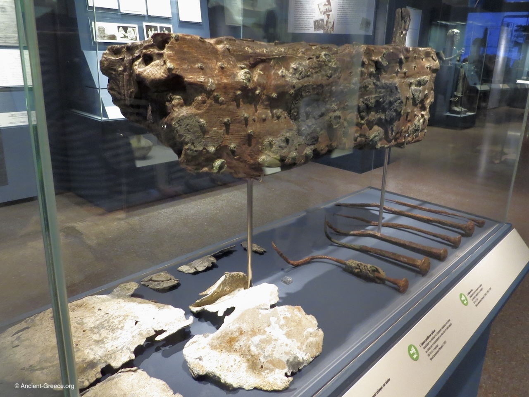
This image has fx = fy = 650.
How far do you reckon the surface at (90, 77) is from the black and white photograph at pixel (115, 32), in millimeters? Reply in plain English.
The black and white photograph at pixel (115, 32) lies at a distance from the surface at (90, 77) of about 227 millimeters.

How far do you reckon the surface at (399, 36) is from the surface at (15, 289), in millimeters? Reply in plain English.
The surface at (15, 289) lies at a distance from the surface at (399, 36) of about 2643 millimeters.

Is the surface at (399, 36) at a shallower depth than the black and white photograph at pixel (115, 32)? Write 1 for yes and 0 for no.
0

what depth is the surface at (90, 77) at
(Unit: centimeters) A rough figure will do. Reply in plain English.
In this image, the depth of the surface at (90, 77) is roughly 287 centimeters.

